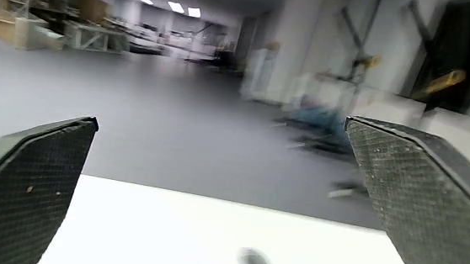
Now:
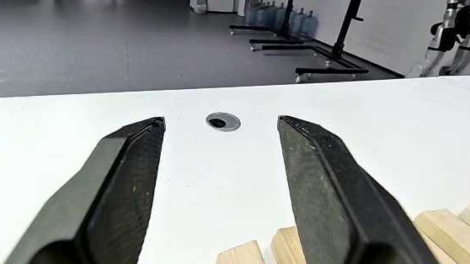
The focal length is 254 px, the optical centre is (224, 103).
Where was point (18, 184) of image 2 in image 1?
out of view
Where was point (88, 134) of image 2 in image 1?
[134, 258]
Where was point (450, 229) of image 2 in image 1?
out of view
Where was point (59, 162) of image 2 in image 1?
out of view
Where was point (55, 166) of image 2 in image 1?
out of view
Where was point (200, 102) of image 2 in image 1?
[250, 239]
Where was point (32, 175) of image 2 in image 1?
out of view
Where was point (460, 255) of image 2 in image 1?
out of view
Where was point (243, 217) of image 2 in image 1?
out of view
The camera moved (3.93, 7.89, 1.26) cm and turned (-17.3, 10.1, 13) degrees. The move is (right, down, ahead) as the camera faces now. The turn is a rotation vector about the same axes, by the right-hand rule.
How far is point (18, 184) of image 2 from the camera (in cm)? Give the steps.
In image 1: out of view, so can't triangulate
Depth by eye ≈ 25.0 cm
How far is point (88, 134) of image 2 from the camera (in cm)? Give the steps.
In image 1: (134, 258)
Lens distortion: small
Corrected for the turn = (134, 258) rotated by (17.3, -10.1, -13) degrees = (124, 192)
Disparity in y = 192 - 134 = 58 px
Pixels from centre = 192 - 103 = 89 px
Depth = (focal length · move down - pixels from centre · move ahead) / disparity = (254 · 7.89 - 89 · 1.26) / 58 = (2004.06 - 112.14) / 58 = 1891.92 / 58 = 32.6 cm
